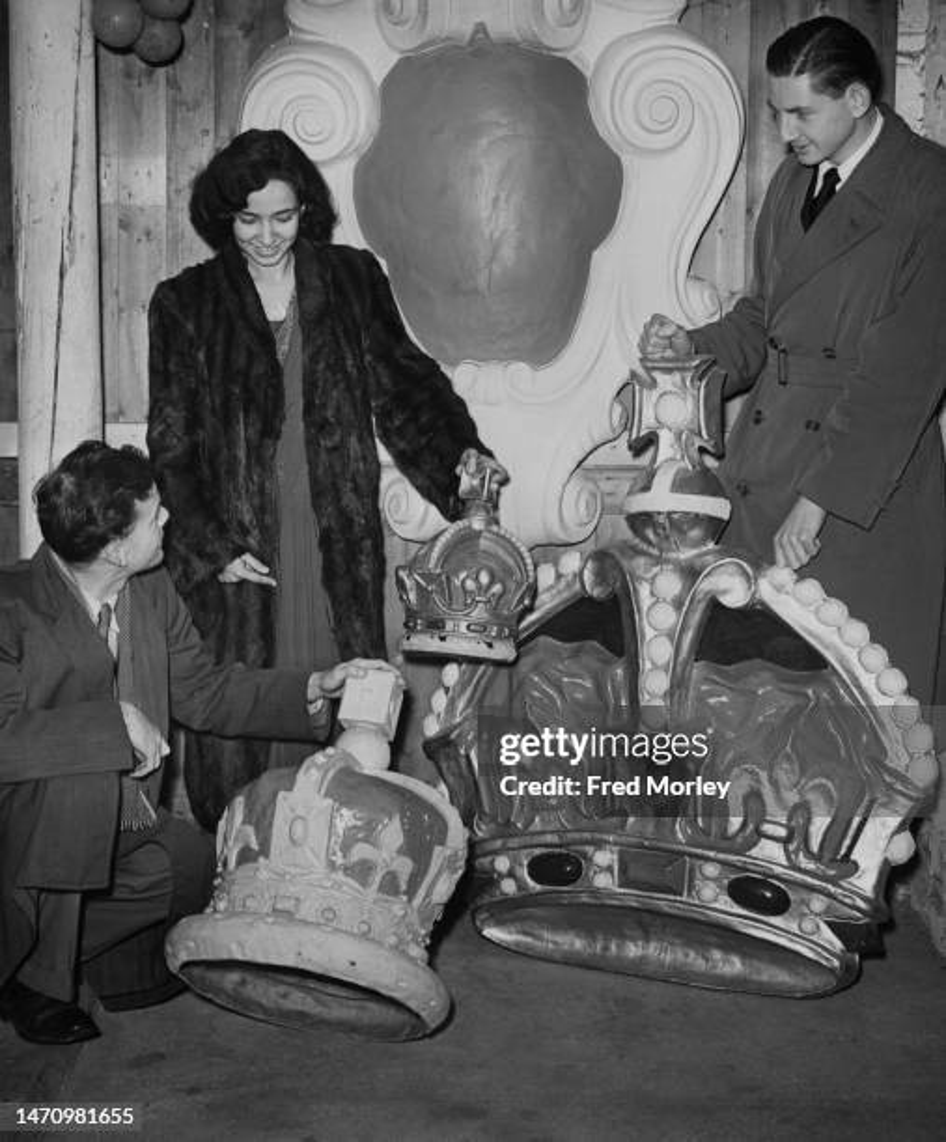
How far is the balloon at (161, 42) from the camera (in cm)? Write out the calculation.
Opposite edges: (133, 46), (183, 46)
Actual size ≈ 11.8 cm
Apparent size = 183 - 133 = 50 px
Focal length ≈ 1610 px
Distance = focal length * actual size / apparent size = 1610 * 11.8 / 50 = 380.0 cm
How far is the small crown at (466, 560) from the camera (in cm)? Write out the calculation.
Opposite edges: (478, 461), (478, 662)
Actual size ≈ 36.9 cm
Apparent size = 662 - 461 = 201 px
Distance = focal length * actual size / apparent size = 1610 * 36.9 / 201 = 295.6 cm
